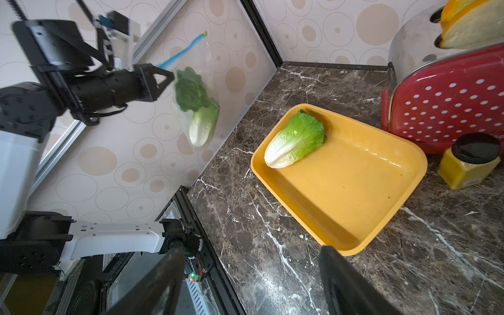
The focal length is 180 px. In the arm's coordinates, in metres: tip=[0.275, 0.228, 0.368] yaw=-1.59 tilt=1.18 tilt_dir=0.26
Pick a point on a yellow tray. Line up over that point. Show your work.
Yellow tray: at (344, 190)
Going straight down, the gripper lands at: (354, 285)
Offset right in the image ≈ 0.031 m (measured parallel to the ground, though from here the point appears left of the landing spot)
Offset up in the image ≈ 0.173 m
Image right, in the arm's axes = (cos(yaw), sin(yaw)) = (cos(-1.59), sin(-1.59)) = (-0.019, -1.000)
Image up, in the arm's axes = (-sin(yaw), cos(yaw)) = (1.000, -0.019)
Move = offset right × image right + offset up × image up = 0.031 × (-0.019, -1.000) + 0.173 × (1.000, -0.019) = (0.172, -0.034) m
Target = tip + move = (0.275, 0.228) + (0.172, -0.034) = (0.447, 0.194) m
Distance to move = √(0.172² + (-0.034)²) = 0.175 m
Lined up already (within 0.02 m)? 0.175 ≥ 0.02, so no
